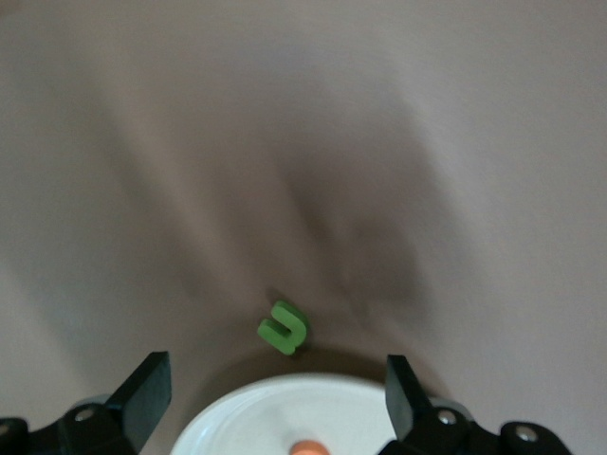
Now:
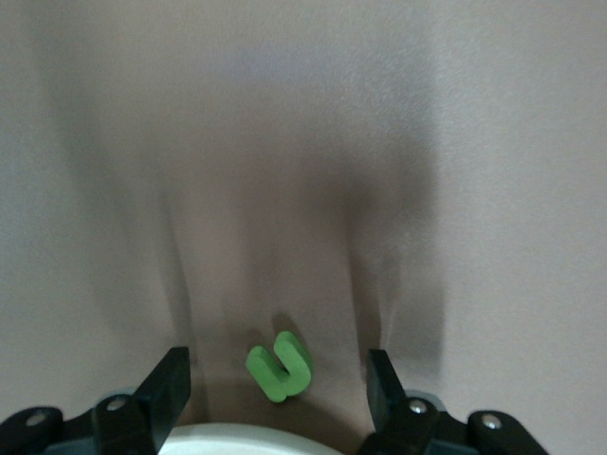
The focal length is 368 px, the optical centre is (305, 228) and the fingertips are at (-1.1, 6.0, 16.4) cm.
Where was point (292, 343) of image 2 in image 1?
[285, 308]
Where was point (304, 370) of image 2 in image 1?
[300, 324]
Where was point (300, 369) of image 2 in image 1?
[297, 324]
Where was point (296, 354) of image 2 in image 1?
[290, 315]
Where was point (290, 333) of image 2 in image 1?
[283, 301]
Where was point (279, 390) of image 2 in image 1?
[288, 345]
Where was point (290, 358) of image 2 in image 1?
[287, 319]
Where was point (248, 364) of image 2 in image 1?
[258, 332]
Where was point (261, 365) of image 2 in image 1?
[269, 331]
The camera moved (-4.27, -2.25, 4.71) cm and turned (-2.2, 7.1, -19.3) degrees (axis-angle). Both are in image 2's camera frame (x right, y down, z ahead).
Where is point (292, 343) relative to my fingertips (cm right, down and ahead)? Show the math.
Same point in image 1: (285, 308)
Lens distortion: small
With the camera's turn undone = (285, 308) rotated by (2.2, -7.1, 19.3) degrees = (216, 276)
Parallax in x = 216 - 292 = -76 px
Pixels from centre = 216 - 305 = -89 px
Depth = (focal length * move right - pixels from centre * move ahead) / parallax = (368 * (-4.27) - (-89) * 4.71) / (-76) = (-1571.36 - (-419.19)) / (-76) = -1152.17 / (-76) = 15.2 cm
Right of the camera = (x - centre x) * depth / focal length = (292 - 305) * 15.2 / 368 = -0.5 cm
Down from the camera = (y - centre y) * depth / focal length = (343 - 228) * 15.2 / 368 = 4.8 cm
From the fingertips = (right, down, depth) - fingertips = (-0.5, 4.8, 15.2) - (-1.1, 6.0, 16.4) = (0.6, -1.2, -1.2) cm
Between the fingers? maybe
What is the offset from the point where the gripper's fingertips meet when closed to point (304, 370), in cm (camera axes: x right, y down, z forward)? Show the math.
Same point in image 1: (300, 324)
Lens distortion: small
With the camera's turn undone = (300, 324) rotated by (2.2, -7.1, 19.3) degrees = (226, 296)
Parallax in x = 226 - 304 = -78 px
Pixels from centre = 226 - 305 = -79 px
Depth = (focal length * move right - pixels from centre * move ahead) / parallax = (368 * (-4.27) - (-79) * 4.71) / (-78) = (-1571.36 - (-372.09)) / (-78) = -1199.27 / (-78) = 15.4 cm
Right of the camera = (x - centre x) * depth / focal length = (304 - 305) * 15.4 / 368 = 0.0 cm
Down from the camera = (y - centre y) * depth / focal length = (370 - 228) * 15.4 / 368 = 5.9 cm
From the fingertips = (right, down, depth) - fingertips = (0.0, 5.9, 15.4) - (-1.1, 6.0, 16.4) = (1.1, -0.1, -1.0) cm
Between the fingers? yes
